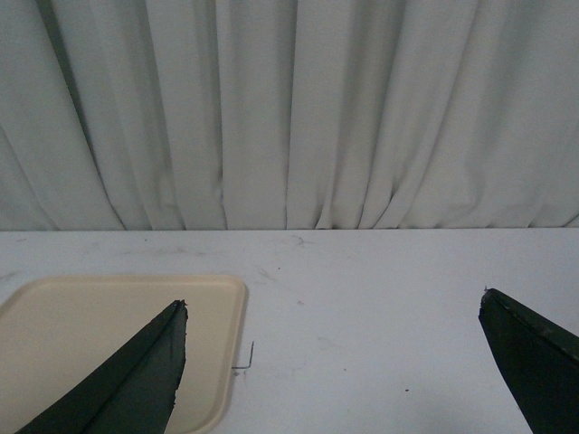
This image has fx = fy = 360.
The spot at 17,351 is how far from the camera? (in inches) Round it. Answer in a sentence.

The spot at 17,351 appears at a camera distance of 16 in.

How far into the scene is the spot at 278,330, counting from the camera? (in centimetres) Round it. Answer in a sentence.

The range from the camera to the spot at 278,330 is 43 cm.

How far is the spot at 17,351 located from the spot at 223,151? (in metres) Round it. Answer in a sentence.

Between the spot at 17,351 and the spot at 223,151, the distance is 0.34 m.

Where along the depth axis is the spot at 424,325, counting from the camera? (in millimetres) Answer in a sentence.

In camera coordinates, the spot at 424,325 has a depth of 436 mm.

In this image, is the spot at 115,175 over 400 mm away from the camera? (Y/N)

Y

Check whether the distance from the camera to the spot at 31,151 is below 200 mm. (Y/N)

N

